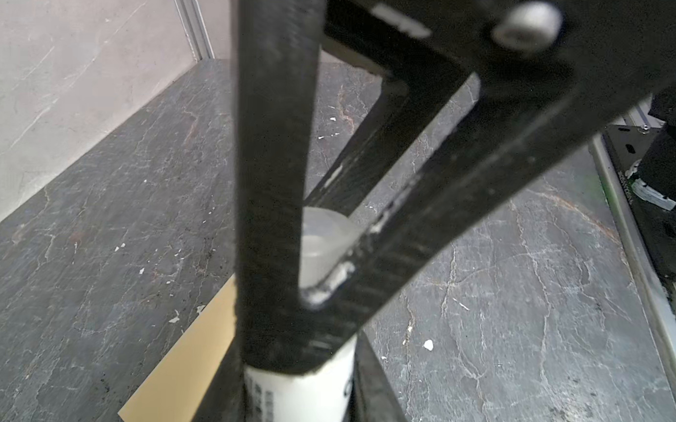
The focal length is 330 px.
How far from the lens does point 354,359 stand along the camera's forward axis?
8.6cm

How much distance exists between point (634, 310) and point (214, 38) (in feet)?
2.65

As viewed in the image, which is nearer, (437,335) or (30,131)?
(437,335)

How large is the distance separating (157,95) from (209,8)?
0.766ft

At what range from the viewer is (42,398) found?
0.27 meters

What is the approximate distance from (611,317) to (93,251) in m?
0.50

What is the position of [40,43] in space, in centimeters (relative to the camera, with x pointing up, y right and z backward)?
(23.6, -45.2, -42.1)

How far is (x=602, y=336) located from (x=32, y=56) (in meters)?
0.73

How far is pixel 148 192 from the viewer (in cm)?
42.0

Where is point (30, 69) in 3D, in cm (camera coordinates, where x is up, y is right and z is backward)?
(19.6, -45.9, -41.7)

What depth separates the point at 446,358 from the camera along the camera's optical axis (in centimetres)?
27.7

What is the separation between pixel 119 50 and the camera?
0.54 meters

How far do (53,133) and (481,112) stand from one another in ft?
2.10

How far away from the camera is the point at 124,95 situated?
571 mm

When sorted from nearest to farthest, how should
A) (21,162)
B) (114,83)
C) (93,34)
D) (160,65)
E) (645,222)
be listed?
(645,222), (21,162), (93,34), (114,83), (160,65)

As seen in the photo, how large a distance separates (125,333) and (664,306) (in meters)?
0.45

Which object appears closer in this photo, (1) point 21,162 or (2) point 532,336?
(2) point 532,336

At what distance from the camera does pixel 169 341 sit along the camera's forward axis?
11.52 inches

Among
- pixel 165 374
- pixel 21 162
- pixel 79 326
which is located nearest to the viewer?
pixel 165 374

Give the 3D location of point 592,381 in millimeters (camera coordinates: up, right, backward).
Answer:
(-108, 174, -265)

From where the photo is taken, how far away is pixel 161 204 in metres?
0.40

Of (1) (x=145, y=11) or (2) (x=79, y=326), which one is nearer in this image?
(2) (x=79, y=326)

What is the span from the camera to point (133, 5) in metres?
0.55
